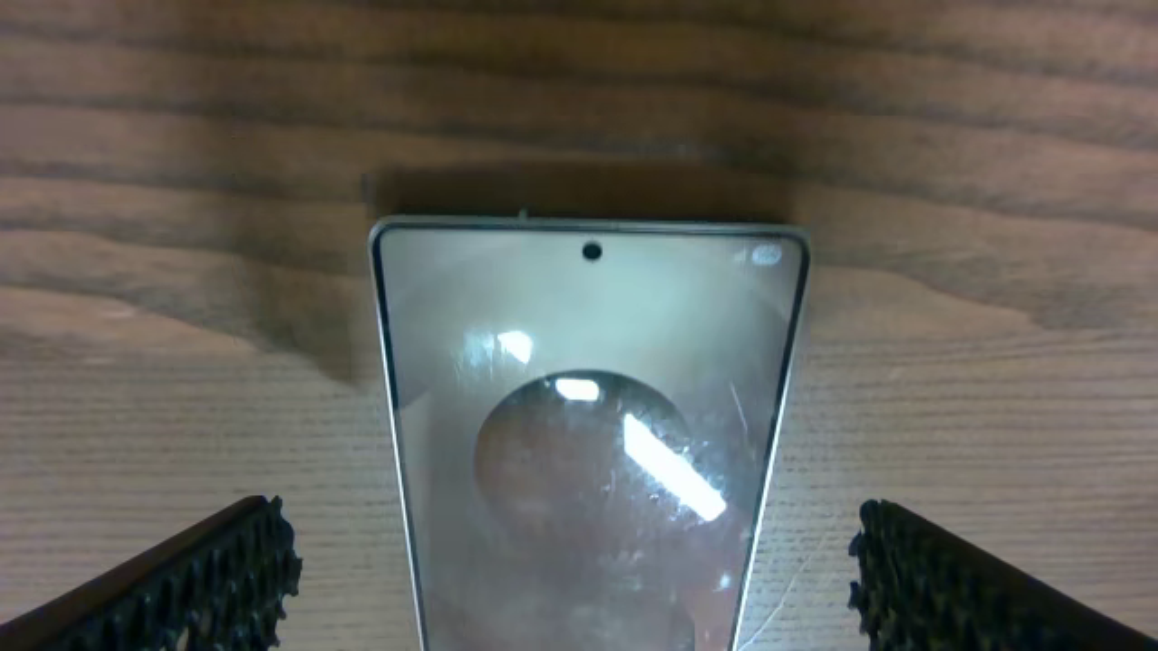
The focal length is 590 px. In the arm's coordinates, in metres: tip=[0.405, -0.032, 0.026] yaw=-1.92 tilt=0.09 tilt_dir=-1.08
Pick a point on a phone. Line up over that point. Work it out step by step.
Phone: at (588, 337)
Going straight down, the gripper lands at: (572, 446)
Gap right in the picture ≈ 0.003 m
Gap up in the picture ≈ 0.024 m
Picture right, in the arm's axes = (cos(yaw), sin(yaw)) = (cos(-1.92), sin(-1.92)) = (-0.342, -0.940)
Picture up, in the arm's axes = (-sin(yaw), cos(yaw)) = (0.940, -0.342)
Move = gap right × picture right + gap up × picture up = 0.003 × (-0.342, -0.940) + 0.024 × (0.940, -0.342) = (0.022, -0.011) m
Target = tip + move = (0.405, -0.032) + (0.022, -0.011) = (0.427, -0.043) m
Length of the move = √(0.022² + (-0.011)²) = 0.025 m
Lined up to begin with (within 0.02 m)? 0.025 ≥ 0.02, so no
